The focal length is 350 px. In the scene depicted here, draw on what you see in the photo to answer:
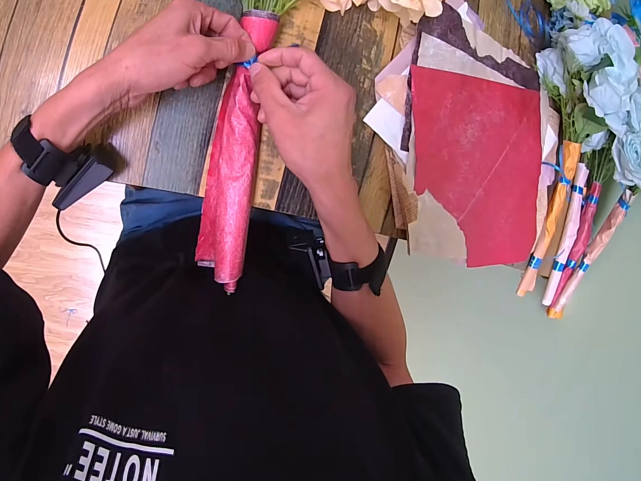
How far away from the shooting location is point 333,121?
25.9 centimetres

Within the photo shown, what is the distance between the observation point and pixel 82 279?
919 mm

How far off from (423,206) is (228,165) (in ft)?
0.759

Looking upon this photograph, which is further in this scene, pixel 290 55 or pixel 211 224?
pixel 211 224

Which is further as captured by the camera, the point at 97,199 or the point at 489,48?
the point at 97,199

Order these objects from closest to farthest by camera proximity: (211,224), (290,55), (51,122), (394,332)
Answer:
(51,122), (290,55), (211,224), (394,332)

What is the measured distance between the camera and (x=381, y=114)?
348 millimetres

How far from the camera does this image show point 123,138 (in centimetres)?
27.4

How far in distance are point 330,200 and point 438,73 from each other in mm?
217

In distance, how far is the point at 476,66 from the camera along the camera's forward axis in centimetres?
37.2

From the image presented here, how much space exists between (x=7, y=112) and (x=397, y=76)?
0.411 m

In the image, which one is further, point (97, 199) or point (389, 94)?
point (97, 199)

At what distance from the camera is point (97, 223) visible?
2.938 ft

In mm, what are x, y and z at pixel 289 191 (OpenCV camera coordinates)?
(-31, -49, 347)

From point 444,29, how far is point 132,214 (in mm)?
497

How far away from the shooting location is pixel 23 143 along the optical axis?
0.174 metres

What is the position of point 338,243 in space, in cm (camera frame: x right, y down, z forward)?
(1.7, 0.3, 32.1)

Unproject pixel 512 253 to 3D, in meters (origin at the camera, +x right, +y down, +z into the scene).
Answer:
(0.308, 0.018, 0.485)

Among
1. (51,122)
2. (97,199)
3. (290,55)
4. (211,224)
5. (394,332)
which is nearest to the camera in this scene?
(51,122)

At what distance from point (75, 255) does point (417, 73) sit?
107.1 cm

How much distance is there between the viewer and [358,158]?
0.361m

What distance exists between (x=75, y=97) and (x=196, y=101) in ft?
0.412

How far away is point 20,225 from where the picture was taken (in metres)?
0.207
